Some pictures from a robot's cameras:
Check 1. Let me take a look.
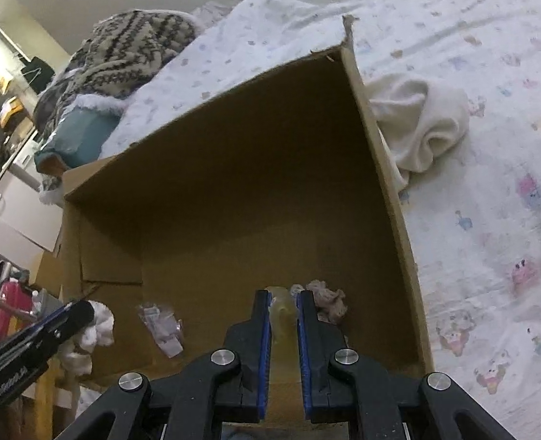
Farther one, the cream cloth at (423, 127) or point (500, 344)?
cream cloth at (423, 127)
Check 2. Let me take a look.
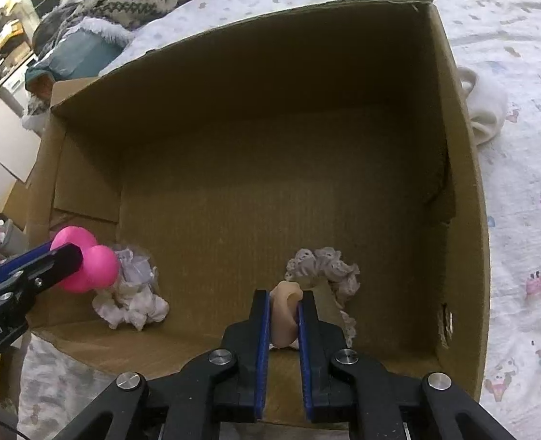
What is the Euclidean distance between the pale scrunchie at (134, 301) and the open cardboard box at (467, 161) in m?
0.234
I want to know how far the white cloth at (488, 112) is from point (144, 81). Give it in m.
0.252
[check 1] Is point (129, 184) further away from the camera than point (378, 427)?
Yes
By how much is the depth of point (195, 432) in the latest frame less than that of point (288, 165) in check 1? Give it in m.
0.203
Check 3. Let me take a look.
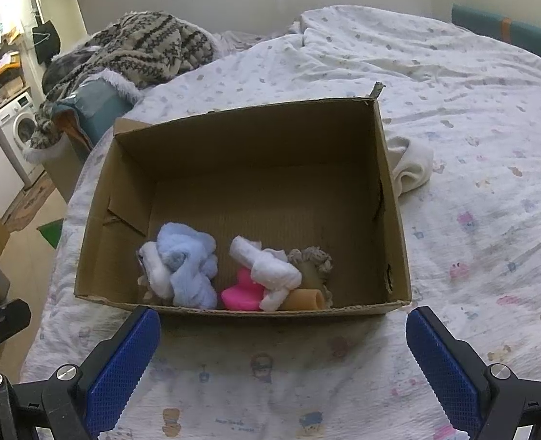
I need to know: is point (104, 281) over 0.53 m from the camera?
No
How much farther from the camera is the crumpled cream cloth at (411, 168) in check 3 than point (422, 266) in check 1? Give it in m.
0.123
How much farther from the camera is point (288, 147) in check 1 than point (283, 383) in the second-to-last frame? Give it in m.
0.097
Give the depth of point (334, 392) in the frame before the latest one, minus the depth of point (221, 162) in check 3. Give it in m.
-0.282
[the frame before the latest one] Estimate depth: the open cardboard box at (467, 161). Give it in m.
0.091
